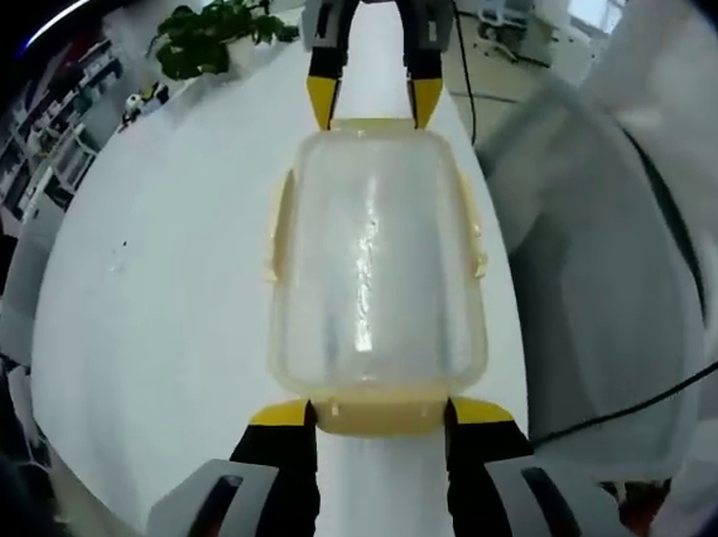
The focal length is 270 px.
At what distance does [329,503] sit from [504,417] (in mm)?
220

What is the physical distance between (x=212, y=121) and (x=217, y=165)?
183 millimetres

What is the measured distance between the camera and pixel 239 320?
10.57 inches

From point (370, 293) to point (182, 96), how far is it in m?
0.91

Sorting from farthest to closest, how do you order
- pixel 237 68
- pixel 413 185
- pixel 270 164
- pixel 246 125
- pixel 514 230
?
pixel 237 68
pixel 246 125
pixel 270 164
pixel 514 230
pixel 413 185

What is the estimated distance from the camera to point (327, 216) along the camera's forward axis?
20.5 cm

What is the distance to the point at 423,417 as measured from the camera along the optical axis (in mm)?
102

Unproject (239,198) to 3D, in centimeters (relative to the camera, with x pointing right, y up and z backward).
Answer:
(-16.9, 9.8, -34.2)

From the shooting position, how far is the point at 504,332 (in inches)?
9.47

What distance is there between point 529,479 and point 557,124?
34.7 centimetres

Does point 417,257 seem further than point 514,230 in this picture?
No

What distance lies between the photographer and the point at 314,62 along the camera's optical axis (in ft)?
0.46

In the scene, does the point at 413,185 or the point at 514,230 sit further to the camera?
the point at 514,230

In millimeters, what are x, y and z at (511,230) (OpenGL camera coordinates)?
(203, 53, -314)

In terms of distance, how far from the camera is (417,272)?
0.619 feet

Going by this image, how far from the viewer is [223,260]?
30.2cm

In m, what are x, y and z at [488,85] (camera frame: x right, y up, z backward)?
(1.119, 1.662, -1.769)

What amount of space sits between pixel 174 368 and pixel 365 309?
0.834 ft

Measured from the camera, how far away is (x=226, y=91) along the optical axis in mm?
519

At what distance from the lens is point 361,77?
464mm

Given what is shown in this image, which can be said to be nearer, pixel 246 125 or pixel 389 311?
pixel 389 311

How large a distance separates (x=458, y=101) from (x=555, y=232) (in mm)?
1932

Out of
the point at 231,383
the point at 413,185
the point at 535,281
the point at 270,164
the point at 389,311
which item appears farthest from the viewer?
the point at 270,164
